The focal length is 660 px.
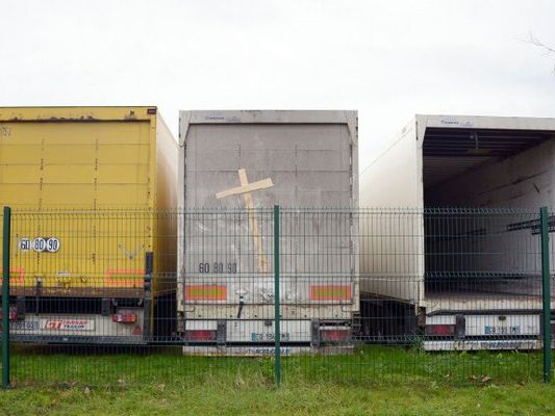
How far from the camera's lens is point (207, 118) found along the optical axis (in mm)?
8757

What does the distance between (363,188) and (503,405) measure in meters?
8.11

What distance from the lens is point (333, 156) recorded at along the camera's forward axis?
28.8 feet

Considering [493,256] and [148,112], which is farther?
[493,256]

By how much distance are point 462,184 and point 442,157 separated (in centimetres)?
182

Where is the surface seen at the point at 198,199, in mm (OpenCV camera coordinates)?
(-1040, -116, 8716)

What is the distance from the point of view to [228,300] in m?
8.57

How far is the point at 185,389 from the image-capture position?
7.33 meters

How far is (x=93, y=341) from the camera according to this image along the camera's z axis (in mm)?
8321

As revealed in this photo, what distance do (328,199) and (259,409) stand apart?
10.1 feet

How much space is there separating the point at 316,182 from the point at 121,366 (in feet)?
11.3

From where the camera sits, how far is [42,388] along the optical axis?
7454mm

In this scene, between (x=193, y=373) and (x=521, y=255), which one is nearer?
(x=193, y=373)

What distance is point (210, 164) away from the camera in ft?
28.7

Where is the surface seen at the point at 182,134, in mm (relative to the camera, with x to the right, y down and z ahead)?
(-1247, -966, 8730)

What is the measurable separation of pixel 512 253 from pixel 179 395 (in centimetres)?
614

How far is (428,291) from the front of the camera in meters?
9.44

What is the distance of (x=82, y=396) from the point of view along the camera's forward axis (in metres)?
7.16

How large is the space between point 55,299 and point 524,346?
622cm

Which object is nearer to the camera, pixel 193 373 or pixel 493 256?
pixel 193 373

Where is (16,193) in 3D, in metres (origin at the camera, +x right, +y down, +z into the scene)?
(-3.53, -0.19, 8.93)
